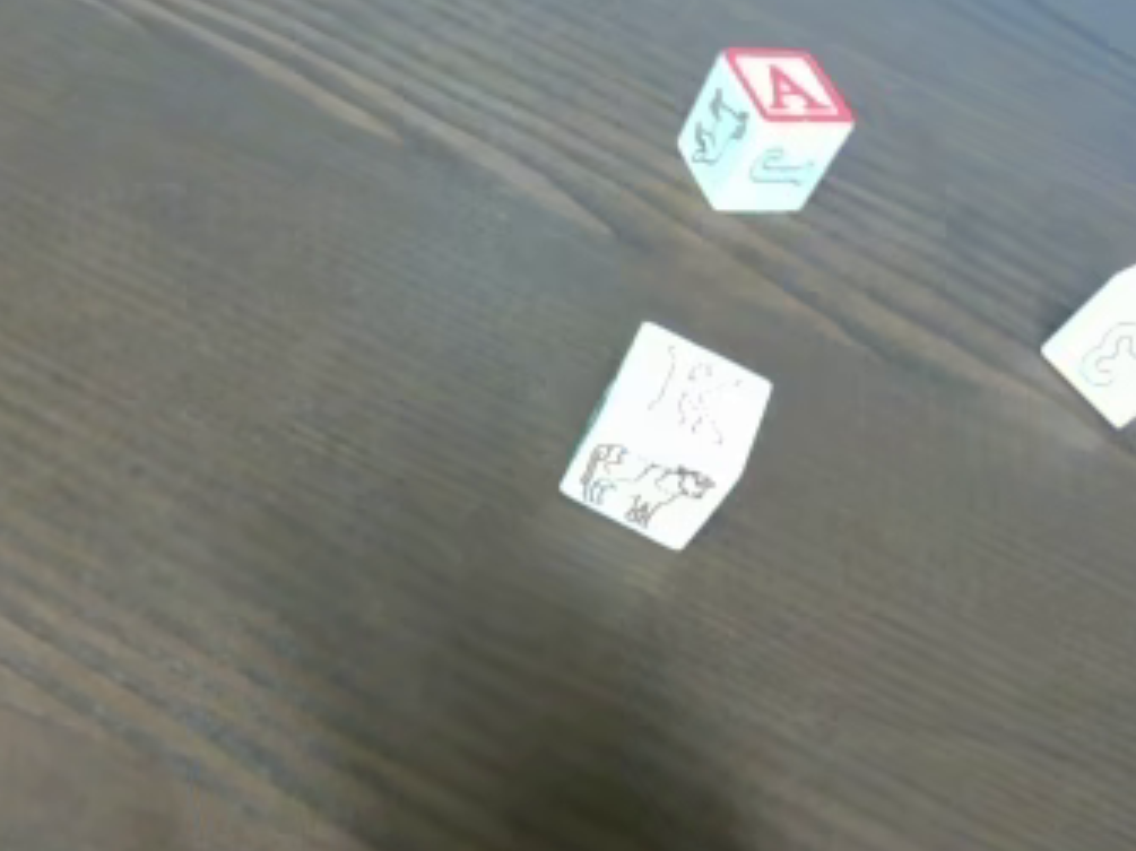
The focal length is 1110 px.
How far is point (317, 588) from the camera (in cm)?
21.6
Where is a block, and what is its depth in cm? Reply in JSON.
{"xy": [662, 456], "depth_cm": 21.9}
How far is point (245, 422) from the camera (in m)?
0.233
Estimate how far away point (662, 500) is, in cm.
22.8
